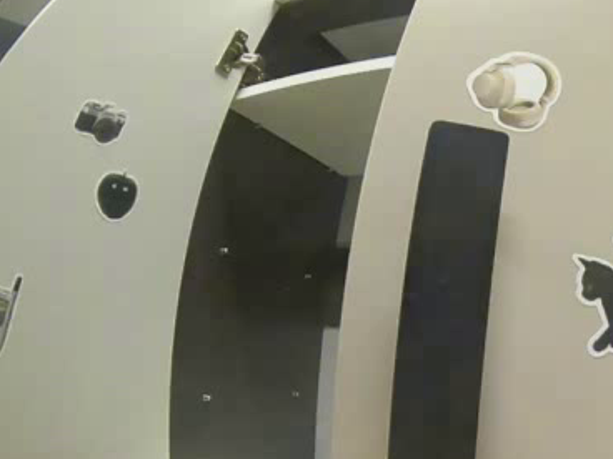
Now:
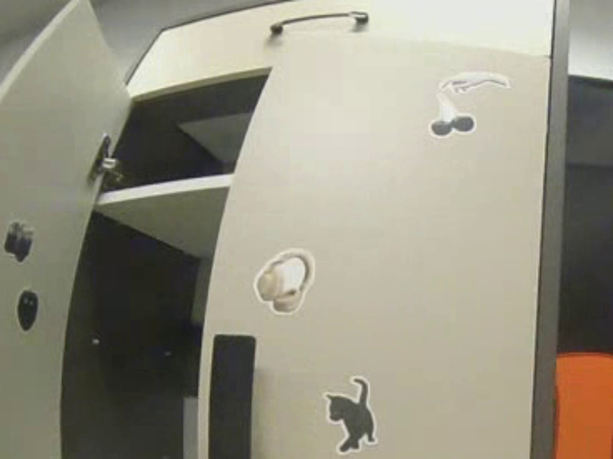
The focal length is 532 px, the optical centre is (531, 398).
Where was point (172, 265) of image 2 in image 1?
[319, 184]
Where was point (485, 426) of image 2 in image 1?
out of view
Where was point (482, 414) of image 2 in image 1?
out of view
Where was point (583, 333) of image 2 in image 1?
out of view
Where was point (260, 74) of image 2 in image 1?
out of view
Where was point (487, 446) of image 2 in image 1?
out of view
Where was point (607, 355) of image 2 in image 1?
out of view
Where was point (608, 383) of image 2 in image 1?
out of view
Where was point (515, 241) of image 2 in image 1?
out of view
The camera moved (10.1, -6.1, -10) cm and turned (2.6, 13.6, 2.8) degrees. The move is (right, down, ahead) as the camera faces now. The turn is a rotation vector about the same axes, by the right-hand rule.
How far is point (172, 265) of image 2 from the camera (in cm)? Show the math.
In image 1: (319, 184)
Lens distortion: too large to triangulate
Depth by eye ≈ 63.8 cm
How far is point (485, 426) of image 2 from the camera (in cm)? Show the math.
In image 1: out of view, so can't triangulate
Depth by eye ≈ 43.8 cm
